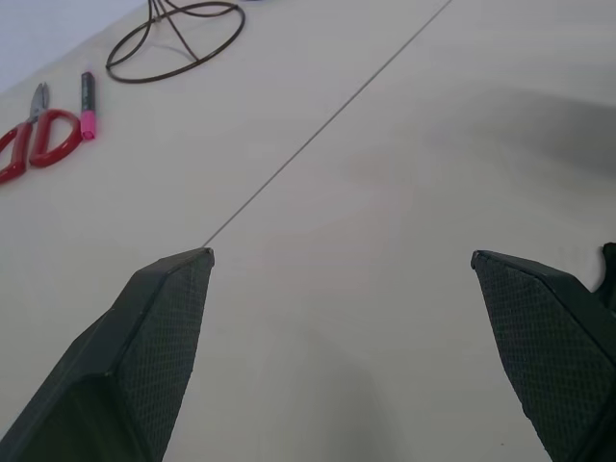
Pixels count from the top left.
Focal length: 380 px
<question>Measured from the camera, is point (x=201, y=75) farther than point (x=255, y=237)? Write 1 for yes and 0 for no.</question>
<answer>1</answer>
<question>Is point (x=253, y=242) farther from the camera than point (x=445, y=41)? Write 1 for yes and 0 for no.</question>
<answer>0</answer>
<question>Check whether point (x=227, y=234) lies at a greater depth than point (x=507, y=269). Write 1 for yes and 0 for no.</question>
<answer>1</answer>
<question>Depth of point (x=194, y=284) from the viewer (centimeters)?</question>
<answer>8.7 cm</answer>
<question>Between point (x=255, y=237) and point (x=194, y=284), how far is it (centimeters)?</question>
<answer>12.7 cm</answer>
<question>Please estimate how far point (x=507, y=269) lies from point (x=253, y=242). In centimeters, please.</question>
<answer>14.8 cm</answer>
